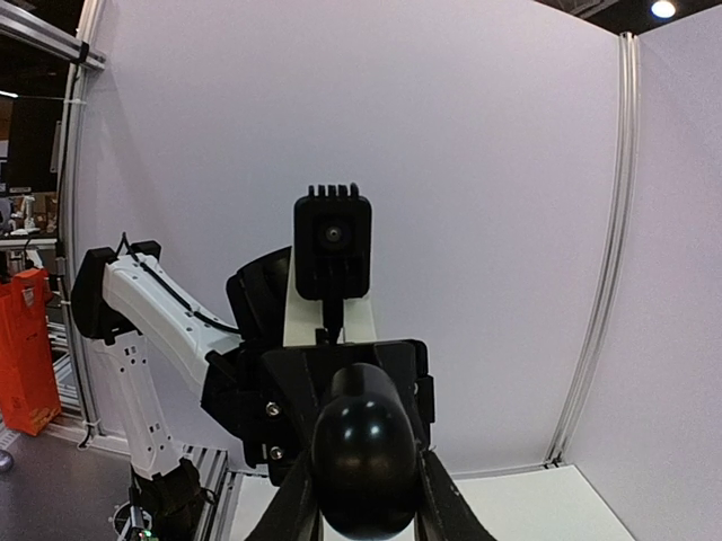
Q: What's the range from the camera to point (156, 466)?
a) 1.080 m
b) 0.653 m
c) 0.238 m
d) 0.394 m
A: d
Q: What's the depth of point (217, 90) in this frame?
a) 0.279 m
b) 0.539 m
c) 0.074 m
d) 0.144 m
A: b
Q: farther from camera: point (185, 514) or point (511, 109)?
a) point (511, 109)
b) point (185, 514)
A: a
Q: How far is point (625, 266) from me, looking through this camera?
a) 0.176 m
b) 0.638 m
c) 0.336 m
A: b
Q: Tell me how far into the scene point (309, 102) sits, measured from the camera.
a) 0.246 m
b) 0.163 m
c) 0.371 m
d) 0.560 m
A: d
Q: Estimate the true distance between point (156, 466) and point (185, 514).
a) 0.064 m
b) 0.377 m
c) 0.115 m
d) 0.208 m
A: c
Q: What depth would a depth sensor at the camera report for point (170, 58)?
a) 0.516 m
b) 0.810 m
A: a
Q: How far is point (309, 102) located from point (217, 90)?
a) 0.152 m
b) 0.527 m
c) 0.283 m
A: a
